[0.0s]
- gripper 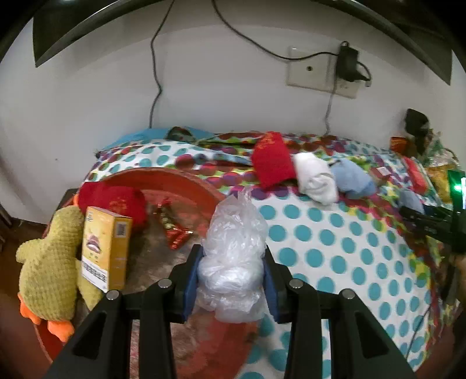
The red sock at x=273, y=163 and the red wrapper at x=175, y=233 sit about 16.2 cm from each other.
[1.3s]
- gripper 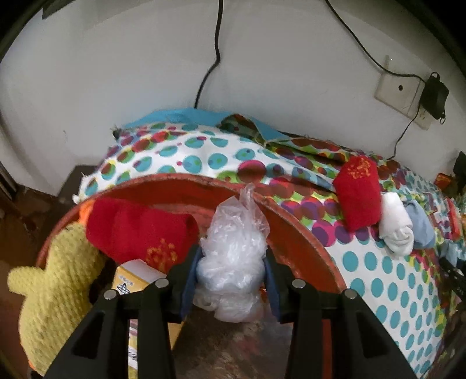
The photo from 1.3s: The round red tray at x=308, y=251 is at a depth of 13.7 cm.
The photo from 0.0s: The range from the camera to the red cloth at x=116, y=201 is 18.6 cm.
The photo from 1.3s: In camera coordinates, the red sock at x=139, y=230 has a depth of 11.7 cm.
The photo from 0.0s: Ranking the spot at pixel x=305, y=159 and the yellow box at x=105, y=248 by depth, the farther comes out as the spot at pixel x=305, y=159.
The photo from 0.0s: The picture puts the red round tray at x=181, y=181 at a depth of 23.5 cm.
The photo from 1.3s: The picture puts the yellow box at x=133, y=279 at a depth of 8.5 cm.
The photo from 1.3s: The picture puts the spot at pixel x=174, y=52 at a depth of 19.0 cm.
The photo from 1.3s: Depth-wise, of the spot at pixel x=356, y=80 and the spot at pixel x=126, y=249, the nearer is the spot at pixel x=126, y=249.
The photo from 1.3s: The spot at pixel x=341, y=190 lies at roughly 18.8 cm from the camera.
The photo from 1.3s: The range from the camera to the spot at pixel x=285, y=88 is 22.0 cm.
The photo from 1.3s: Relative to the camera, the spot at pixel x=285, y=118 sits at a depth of 26.3 cm.
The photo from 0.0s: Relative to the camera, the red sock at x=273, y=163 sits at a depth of 24.7 cm.
